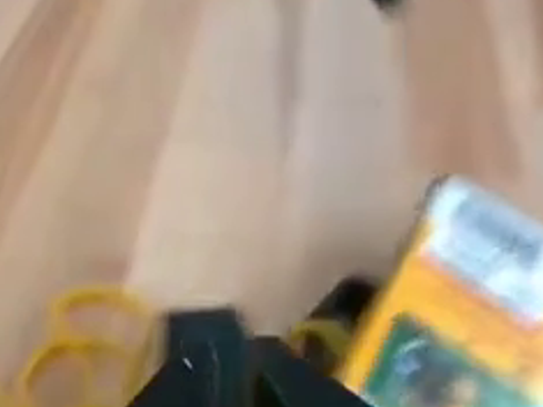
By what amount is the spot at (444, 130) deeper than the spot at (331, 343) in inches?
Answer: 4.7
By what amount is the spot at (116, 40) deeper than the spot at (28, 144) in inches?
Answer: 2.3
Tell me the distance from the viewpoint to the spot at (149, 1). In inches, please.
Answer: 14.2
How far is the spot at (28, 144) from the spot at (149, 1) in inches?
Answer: 4.6
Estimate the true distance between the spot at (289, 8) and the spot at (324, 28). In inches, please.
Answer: 0.9
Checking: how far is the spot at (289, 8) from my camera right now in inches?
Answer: 14.6
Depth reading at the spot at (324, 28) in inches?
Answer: 14.2
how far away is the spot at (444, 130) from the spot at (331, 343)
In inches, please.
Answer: 5.7
